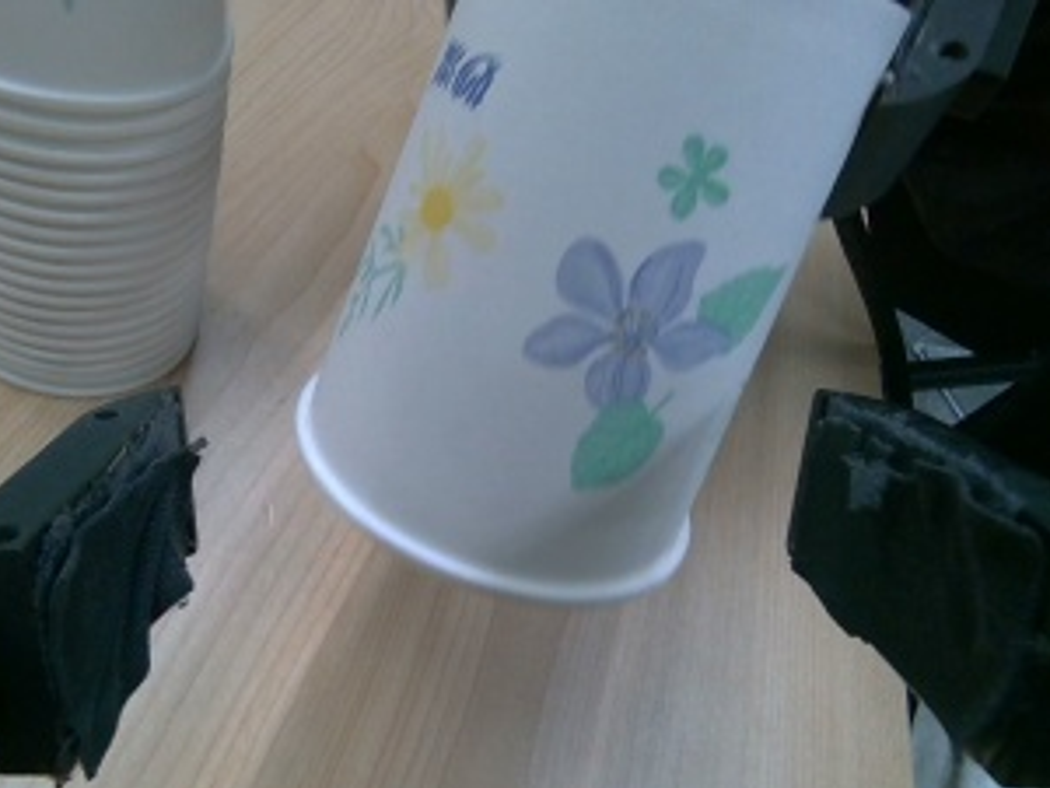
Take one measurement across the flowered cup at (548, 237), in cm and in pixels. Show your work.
Physical span ≈ 5.6 cm
Endpoints: (393, 172), (767, 329)
Apparent span = √((767 - 393)² + (329 - 172)²) = 406 px
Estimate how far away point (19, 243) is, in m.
0.174
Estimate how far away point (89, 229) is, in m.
0.173
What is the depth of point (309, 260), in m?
0.278
